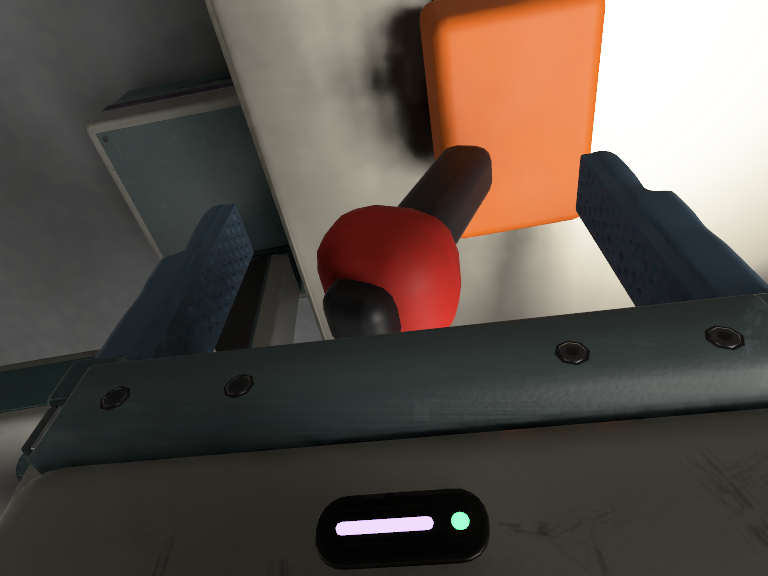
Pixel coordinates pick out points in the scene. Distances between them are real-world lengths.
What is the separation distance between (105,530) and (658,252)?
0.366 feet

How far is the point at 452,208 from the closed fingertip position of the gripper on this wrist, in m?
0.032

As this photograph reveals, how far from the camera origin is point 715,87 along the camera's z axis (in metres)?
0.329

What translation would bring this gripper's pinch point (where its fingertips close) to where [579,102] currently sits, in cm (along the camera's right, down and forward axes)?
(9.0, -6.5, 7.8)

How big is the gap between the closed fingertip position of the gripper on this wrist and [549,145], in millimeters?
129

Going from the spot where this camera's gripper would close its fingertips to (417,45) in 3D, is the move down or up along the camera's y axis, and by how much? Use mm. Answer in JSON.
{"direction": "up", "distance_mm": 124}

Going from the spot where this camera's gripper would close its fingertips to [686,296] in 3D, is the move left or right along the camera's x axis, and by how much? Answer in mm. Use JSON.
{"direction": "right", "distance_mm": 53}

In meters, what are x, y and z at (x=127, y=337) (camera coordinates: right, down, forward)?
(-0.058, 0.011, 0.110)

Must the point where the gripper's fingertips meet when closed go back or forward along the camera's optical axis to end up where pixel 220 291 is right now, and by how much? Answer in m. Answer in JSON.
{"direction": "back", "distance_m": 0.019}

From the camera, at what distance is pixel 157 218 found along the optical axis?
1029mm

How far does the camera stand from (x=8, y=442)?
44.7 centimetres

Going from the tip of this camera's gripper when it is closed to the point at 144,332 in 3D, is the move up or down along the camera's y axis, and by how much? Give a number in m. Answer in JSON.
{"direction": "down", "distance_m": 0.037}

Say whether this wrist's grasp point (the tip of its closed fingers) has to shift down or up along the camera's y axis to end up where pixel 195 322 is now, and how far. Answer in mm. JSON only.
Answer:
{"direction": "down", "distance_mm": 36}

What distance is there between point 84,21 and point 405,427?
127.9 centimetres

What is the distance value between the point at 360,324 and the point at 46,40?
125.7 cm

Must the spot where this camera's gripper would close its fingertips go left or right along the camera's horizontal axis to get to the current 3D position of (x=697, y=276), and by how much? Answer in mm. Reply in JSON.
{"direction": "right", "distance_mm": 56}

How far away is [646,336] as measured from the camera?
7.0 cm

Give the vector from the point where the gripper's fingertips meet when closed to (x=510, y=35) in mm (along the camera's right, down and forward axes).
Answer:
(50, -87, 58)

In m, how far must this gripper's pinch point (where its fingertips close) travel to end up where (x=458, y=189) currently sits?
0.042

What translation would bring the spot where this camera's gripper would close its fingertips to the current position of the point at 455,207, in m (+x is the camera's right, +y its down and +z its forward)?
(0.021, -0.004, 0.028)
